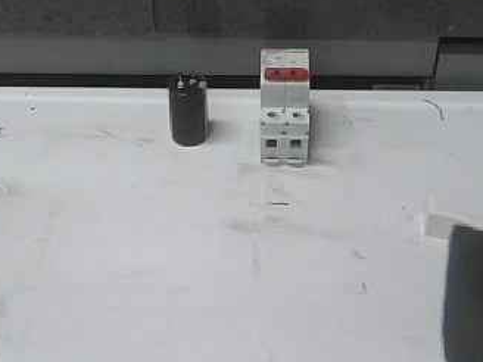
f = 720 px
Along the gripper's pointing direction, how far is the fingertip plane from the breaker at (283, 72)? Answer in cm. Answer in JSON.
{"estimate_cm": 39.8}
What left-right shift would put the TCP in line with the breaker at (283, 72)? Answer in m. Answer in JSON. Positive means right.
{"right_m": 0.048}
